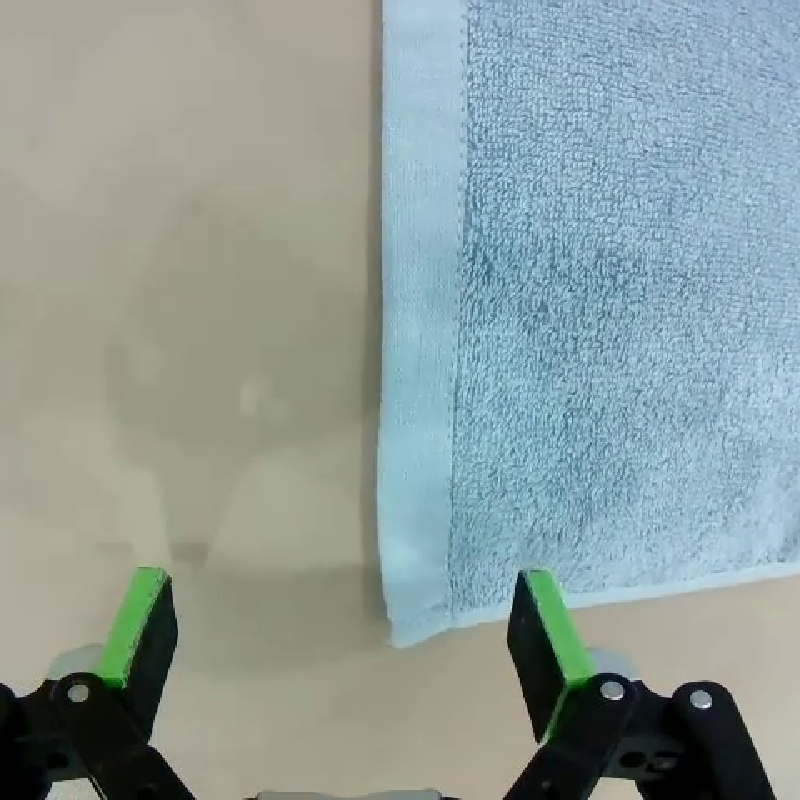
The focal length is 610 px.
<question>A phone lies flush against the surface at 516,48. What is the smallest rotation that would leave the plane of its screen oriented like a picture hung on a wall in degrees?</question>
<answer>90°</answer>
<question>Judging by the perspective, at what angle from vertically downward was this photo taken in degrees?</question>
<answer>21°</answer>
